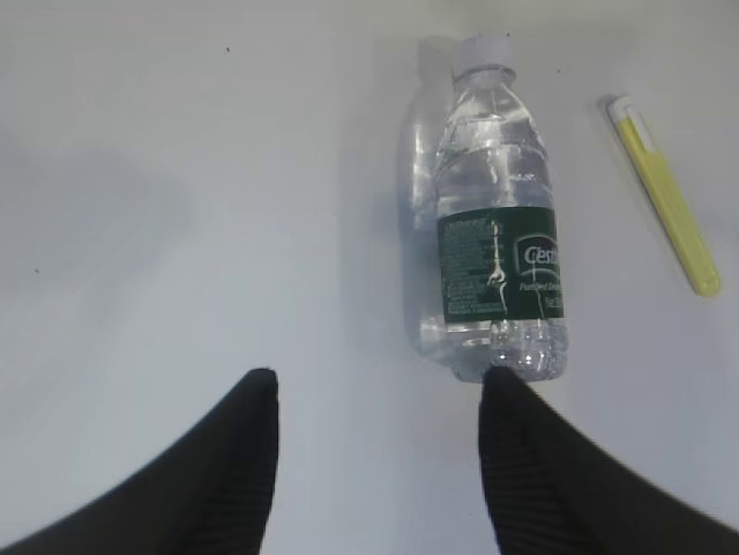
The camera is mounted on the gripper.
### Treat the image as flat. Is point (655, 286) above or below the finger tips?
Above

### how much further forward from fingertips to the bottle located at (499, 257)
14.8 cm

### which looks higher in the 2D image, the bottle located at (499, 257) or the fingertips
The bottle located at (499, 257)

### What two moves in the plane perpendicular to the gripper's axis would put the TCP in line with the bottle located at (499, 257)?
Right 5.8 cm, then down 2.2 cm

